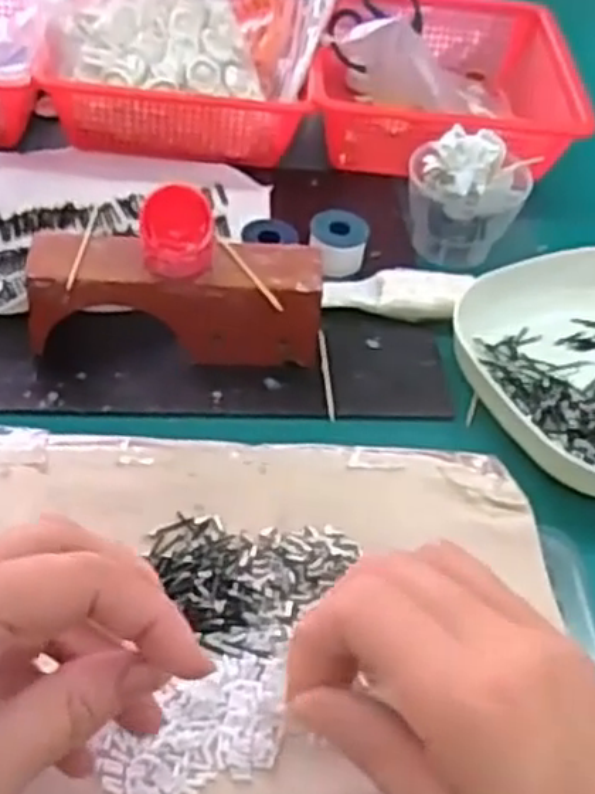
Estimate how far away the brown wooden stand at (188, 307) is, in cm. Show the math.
Opposite edges: (27, 292), (320, 309)
Real size ~ 13.8 cm
Size in pixels = sqrt((320 - 27)**2 + (309 - 292)**2) = 293 px
Focal length ~ 950 px
Depth = focal length * real size / size in pixels = 950 * 13.8 / 293 = 44.7 cm
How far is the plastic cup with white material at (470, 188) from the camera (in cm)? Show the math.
Opposite edges: (459, 124), (459, 270)
Real size ~ 7.8 cm
Size in pixels = 270 - 124 = 146 px
Depth = focal length * real size / size in pixels = 950 * 7.8 / 146 = 50.8 cm
